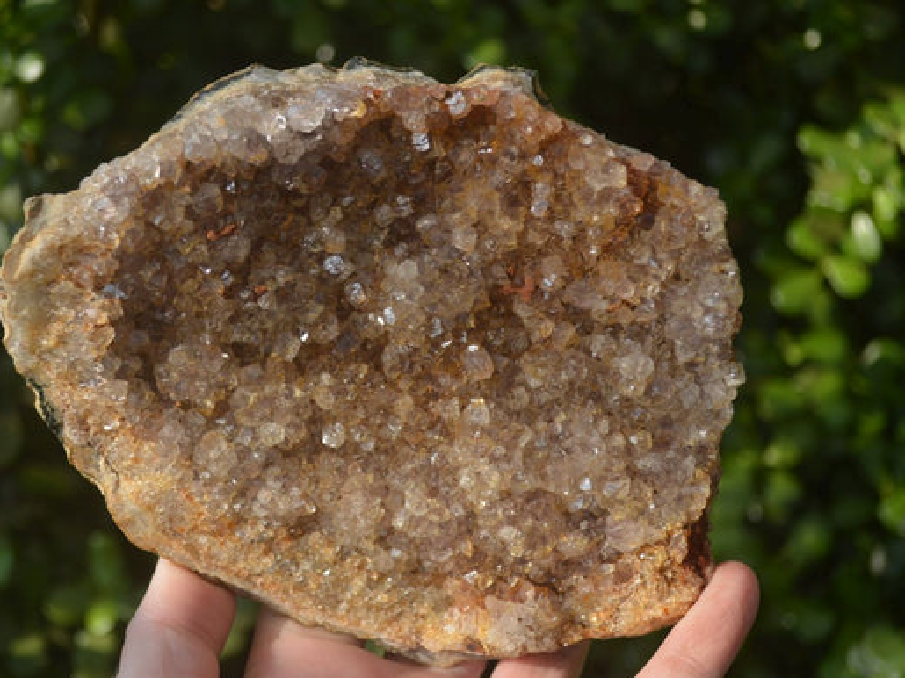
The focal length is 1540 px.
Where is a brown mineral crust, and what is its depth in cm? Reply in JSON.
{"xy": [394, 359], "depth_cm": 31.9}
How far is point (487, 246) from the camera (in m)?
0.32
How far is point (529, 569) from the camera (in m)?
0.32
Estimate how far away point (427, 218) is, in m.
0.32
